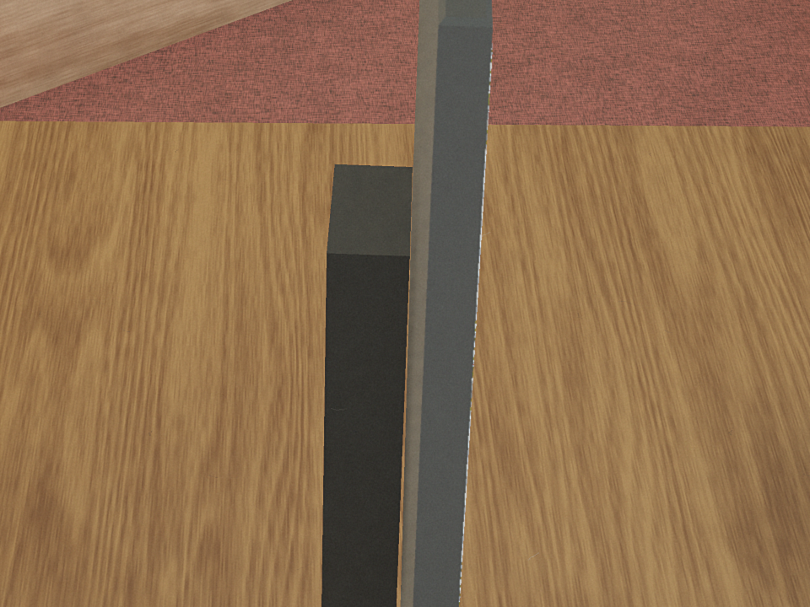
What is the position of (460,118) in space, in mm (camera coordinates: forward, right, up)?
(326, 8, 28)

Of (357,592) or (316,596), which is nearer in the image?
(357,592)

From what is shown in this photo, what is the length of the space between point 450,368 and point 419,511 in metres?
0.03

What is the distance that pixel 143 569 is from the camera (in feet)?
3.14

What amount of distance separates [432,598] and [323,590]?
0.35 m

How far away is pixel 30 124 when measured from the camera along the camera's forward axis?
1.30 metres

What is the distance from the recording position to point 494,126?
131.8 centimetres

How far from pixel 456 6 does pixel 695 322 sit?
0.83 metres

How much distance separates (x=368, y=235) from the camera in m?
0.66

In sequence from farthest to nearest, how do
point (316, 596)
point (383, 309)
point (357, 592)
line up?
point (316, 596) → point (357, 592) → point (383, 309)

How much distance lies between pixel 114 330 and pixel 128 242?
8.7 centimetres

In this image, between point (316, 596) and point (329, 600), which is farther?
point (316, 596)

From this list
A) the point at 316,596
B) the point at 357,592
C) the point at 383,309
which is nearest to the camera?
the point at 383,309

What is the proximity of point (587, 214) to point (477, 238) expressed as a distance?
0.90 m

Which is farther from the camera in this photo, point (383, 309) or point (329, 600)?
point (329, 600)

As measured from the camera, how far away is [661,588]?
37.73 inches

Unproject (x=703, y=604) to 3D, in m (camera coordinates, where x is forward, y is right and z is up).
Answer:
(0.951, 0.130, -0.131)

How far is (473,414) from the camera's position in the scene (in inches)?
41.94

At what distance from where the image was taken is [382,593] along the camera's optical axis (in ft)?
2.37

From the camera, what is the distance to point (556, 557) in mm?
974

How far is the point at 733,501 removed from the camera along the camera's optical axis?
1013 millimetres

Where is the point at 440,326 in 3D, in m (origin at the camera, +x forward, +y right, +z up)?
(0.347, 0.006, -0.004)
